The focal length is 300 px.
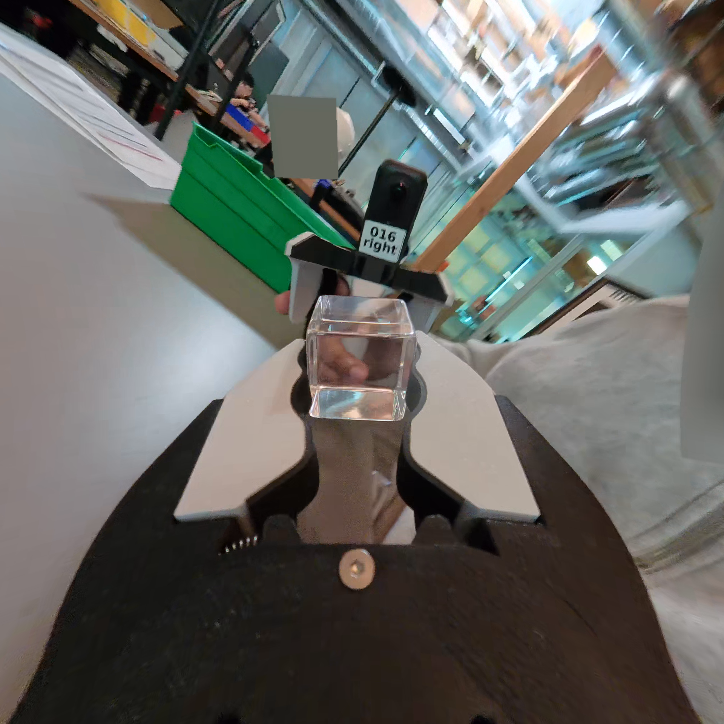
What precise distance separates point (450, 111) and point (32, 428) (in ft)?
18.865

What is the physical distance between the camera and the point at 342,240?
0.575 metres

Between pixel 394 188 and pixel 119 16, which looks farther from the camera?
pixel 119 16

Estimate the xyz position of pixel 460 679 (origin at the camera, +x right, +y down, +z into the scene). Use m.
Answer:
(0.013, 0.041, 0.039)

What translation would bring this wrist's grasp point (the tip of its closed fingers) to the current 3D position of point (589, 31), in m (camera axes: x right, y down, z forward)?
(1.623, -2.353, 2.024)

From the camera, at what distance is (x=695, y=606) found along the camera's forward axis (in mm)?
152

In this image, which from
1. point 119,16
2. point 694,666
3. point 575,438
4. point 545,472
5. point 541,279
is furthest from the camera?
point 541,279

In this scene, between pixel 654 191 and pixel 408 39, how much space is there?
144.87 inches

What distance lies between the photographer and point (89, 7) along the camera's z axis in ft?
4.891

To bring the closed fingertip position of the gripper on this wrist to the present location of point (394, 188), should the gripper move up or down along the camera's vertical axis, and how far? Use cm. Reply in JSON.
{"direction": "up", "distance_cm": 14.0}

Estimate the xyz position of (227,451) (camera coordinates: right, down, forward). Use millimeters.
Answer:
(-33, 22, 75)

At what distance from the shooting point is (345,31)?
16.112ft

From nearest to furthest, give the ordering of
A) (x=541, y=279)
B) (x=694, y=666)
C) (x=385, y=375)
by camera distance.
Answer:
(x=385, y=375)
(x=694, y=666)
(x=541, y=279)

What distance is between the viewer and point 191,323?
0.827 feet

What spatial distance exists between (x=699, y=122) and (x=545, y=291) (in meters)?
2.653

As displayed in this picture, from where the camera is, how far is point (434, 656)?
0.135 ft

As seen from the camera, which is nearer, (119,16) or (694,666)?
(694,666)

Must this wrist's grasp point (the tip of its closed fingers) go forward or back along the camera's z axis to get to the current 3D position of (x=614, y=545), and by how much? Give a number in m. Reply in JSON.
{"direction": "back", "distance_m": 0.088}

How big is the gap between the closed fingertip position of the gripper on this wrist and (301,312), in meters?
0.084

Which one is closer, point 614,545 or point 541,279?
point 614,545

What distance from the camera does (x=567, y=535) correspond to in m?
0.058

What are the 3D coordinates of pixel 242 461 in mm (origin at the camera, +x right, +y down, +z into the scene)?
(-28, 24, 72)

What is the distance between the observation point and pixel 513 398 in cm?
31.7

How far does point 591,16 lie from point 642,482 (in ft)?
9.865

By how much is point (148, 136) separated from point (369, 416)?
0.739 metres

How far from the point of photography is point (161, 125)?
3.022 feet

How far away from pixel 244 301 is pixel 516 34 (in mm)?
4303
